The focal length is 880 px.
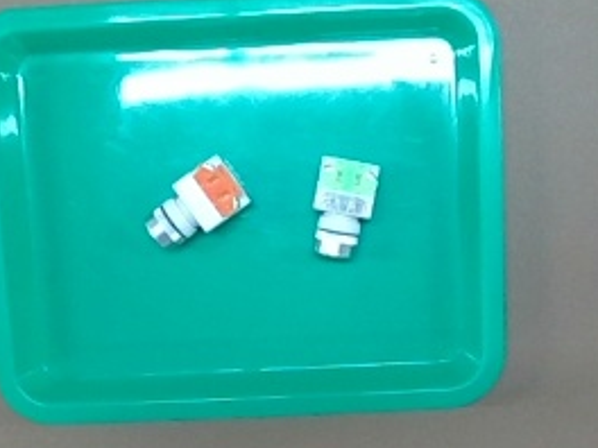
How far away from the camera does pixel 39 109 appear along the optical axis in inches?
22.98

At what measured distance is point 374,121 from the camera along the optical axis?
57.8 cm

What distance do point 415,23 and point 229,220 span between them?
172mm

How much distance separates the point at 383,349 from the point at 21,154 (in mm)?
270

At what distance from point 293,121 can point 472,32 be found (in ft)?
0.408

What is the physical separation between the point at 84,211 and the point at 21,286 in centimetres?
6.4

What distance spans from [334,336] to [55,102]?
0.238 m

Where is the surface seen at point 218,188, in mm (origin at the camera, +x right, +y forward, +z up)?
(-50, 553, 21)

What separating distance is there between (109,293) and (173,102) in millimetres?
132

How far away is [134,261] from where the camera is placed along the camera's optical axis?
586 millimetres

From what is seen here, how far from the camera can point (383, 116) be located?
0.578 meters

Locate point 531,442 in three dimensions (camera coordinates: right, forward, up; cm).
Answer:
(15.8, 58.2, -14.8)

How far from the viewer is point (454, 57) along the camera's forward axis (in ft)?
1.880

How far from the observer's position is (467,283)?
0.569 m

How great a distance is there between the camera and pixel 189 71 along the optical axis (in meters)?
0.581

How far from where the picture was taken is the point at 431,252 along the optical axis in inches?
22.85

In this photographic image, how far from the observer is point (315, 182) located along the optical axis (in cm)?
58.1

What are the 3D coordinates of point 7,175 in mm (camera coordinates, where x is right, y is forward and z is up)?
(-186, 569, 30)
